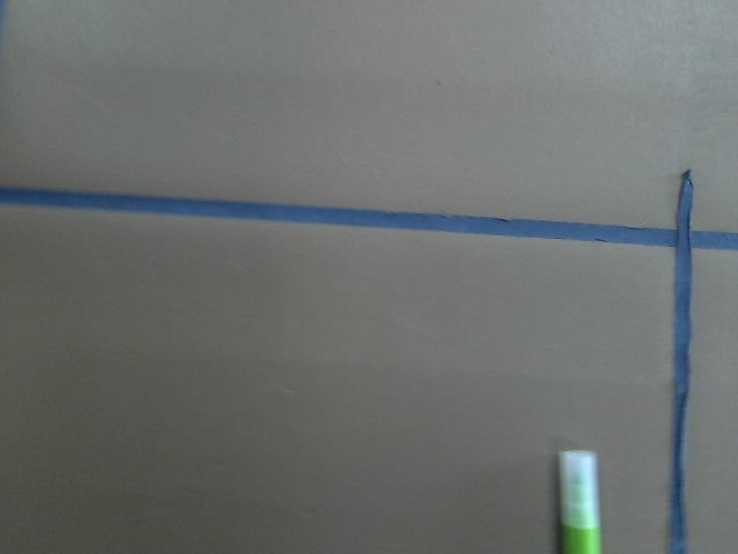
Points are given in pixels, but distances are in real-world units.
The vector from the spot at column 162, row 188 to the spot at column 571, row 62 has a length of 24.5 cm.
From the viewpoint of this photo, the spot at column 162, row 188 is 29.9 cm away.
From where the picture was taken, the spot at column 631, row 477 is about 28.9 cm away.
